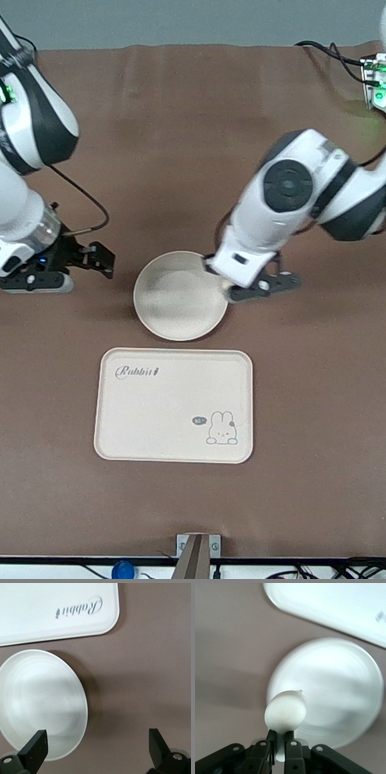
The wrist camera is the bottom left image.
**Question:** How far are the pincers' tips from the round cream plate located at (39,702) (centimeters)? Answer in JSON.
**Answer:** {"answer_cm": 20.3}

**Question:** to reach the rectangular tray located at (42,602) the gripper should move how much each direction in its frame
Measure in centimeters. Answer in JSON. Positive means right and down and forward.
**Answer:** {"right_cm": -10.7, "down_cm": -16.2, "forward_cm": 16.0}

